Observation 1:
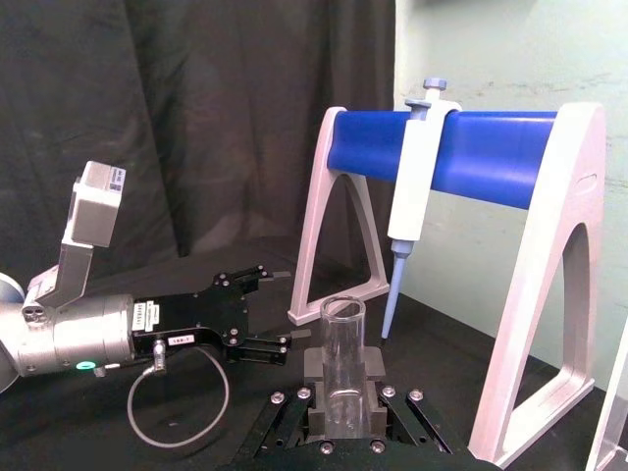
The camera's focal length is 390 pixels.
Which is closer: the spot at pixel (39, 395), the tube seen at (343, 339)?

tube seen at (343, 339)

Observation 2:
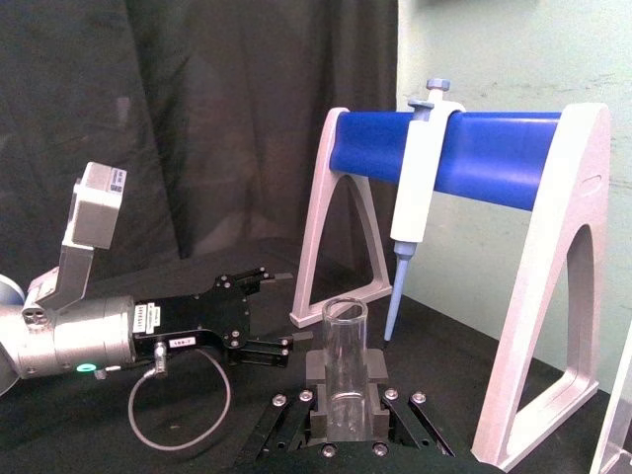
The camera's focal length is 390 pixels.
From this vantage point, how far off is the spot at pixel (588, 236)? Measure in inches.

11.1

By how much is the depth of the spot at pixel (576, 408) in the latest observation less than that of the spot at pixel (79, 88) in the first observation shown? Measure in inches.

8.8

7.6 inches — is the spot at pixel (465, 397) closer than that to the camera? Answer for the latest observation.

No

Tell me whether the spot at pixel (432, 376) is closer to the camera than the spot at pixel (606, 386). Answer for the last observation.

Yes

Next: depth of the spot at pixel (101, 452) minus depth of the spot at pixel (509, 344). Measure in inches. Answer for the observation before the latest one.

2.5

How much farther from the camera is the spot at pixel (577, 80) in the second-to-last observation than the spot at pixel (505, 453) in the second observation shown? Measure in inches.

10.8

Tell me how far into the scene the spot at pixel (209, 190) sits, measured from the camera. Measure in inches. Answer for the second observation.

30.1

